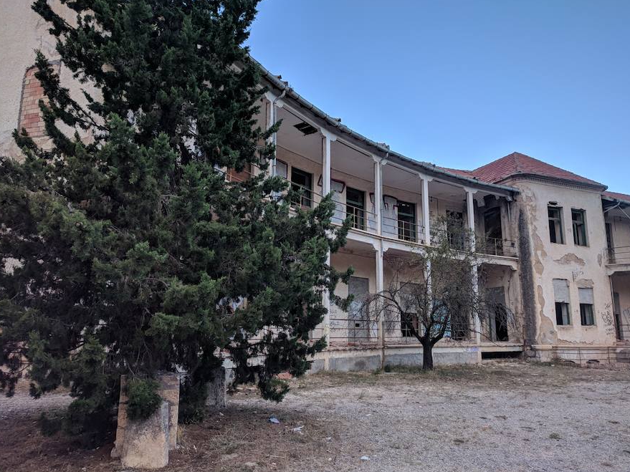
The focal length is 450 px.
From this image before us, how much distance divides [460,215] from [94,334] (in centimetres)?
1853

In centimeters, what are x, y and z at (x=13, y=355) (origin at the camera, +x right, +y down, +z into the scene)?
(-288, 114, 427)

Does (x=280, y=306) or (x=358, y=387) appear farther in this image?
(x=358, y=387)

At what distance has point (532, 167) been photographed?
64.9 feet

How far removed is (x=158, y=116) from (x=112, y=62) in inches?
27.4

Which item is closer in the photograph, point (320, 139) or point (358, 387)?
point (358, 387)

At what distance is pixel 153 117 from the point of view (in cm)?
484

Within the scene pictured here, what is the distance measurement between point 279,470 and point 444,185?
51.7 ft

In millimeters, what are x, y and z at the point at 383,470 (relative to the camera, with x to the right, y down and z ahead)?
(660, 2255, 4295)

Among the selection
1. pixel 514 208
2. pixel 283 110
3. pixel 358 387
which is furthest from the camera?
pixel 514 208

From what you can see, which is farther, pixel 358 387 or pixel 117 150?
pixel 358 387

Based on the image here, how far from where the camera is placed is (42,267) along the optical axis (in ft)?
13.2

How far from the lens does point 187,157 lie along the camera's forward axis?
5648 mm

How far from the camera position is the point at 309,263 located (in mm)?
5015

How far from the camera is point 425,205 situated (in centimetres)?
1686

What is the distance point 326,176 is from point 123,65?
902cm

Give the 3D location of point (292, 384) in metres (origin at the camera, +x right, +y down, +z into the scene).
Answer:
(-0.51, 3.30, 9.90)

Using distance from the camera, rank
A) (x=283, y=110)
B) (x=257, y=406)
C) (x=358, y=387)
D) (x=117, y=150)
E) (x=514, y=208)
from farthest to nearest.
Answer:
1. (x=514, y=208)
2. (x=283, y=110)
3. (x=358, y=387)
4. (x=257, y=406)
5. (x=117, y=150)

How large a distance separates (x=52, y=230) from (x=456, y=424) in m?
5.65

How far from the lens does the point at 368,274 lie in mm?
17188

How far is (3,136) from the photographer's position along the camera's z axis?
383 inches

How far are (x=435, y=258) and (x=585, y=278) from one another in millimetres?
10399

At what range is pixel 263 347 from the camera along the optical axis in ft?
18.9
